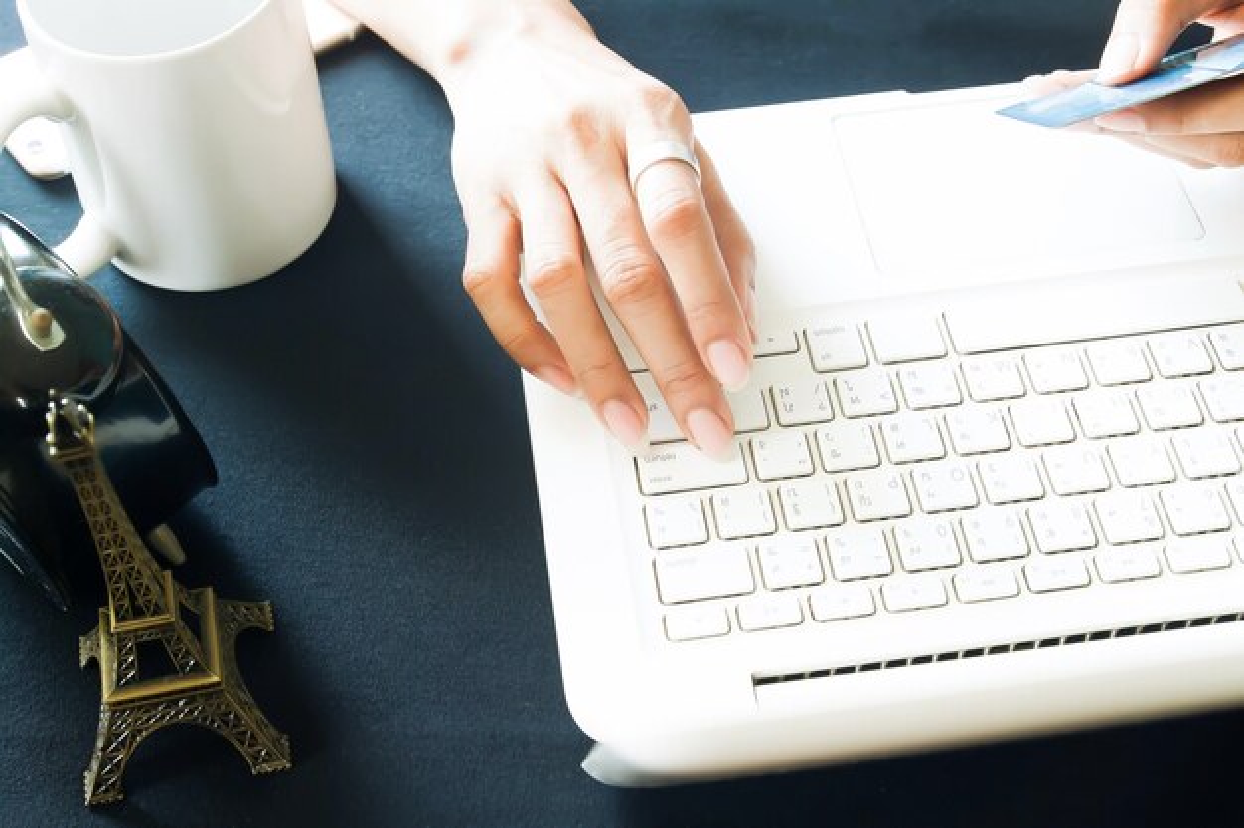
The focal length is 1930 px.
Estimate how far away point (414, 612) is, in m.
0.571
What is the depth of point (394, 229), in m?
0.652
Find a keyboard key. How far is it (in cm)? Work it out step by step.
Position in the image: (668, 425)
Opposite edges: (648, 410), (768, 412)
Size in the image = √((768 − 648)² + (412 − 410)²) = 120 px
Physical size ≈ 3.4 cm
Depth = focal length × physical size / size in the image = 1930 × 3.4 / 120 = 54.7 cm
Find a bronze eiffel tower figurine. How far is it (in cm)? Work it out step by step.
Position in the image: (155, 636)
Opposite edges: (60, 406), (251, 771)
Size in the image = √((251 − 60)² + (771 − 406)²) = 412 px
Physical size ≈ 11.5 cm
Depth = focal length × physical size / size in the image = 1930 × 11.5 / 412 = 53.9 cm
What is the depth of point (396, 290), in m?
0.637
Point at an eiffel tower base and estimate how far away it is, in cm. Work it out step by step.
Position in the image: (179, 695)
Opposite edges: (98, 731), (273, 628)
Size in the image = √((273 − 98)² + (731 − 628)²) = 203 px
Physical size ≈ 5.7 cm
Depth = focal length × physical size / size in the image = 1930 × 5.7 / 203 = 54.2 cm
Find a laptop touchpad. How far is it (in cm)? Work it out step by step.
Position in the image: (1002, 193)
Opposite edges: (847, 173), (1197, 217)
Size in the image = √((1197 − 847)² + (217 − 173)²) = 353 px
Physical size ≈ 11.1 cm
Depth = focal length × physical size / size in the image = 1930 × 11.1 / 353 = 60.7 cm
